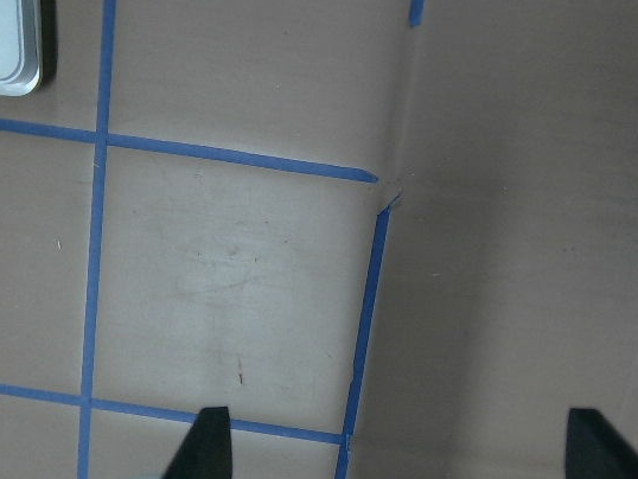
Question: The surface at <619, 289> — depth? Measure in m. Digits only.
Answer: 0.450

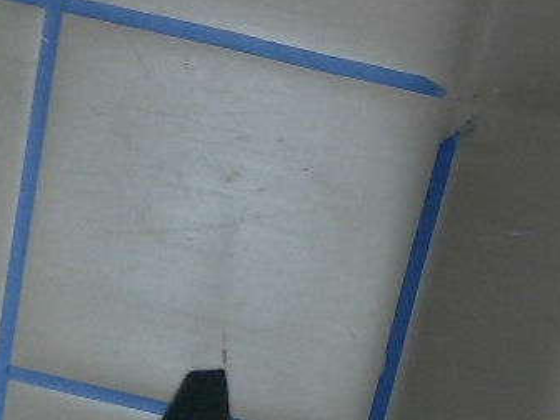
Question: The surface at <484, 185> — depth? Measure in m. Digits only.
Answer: 0.432

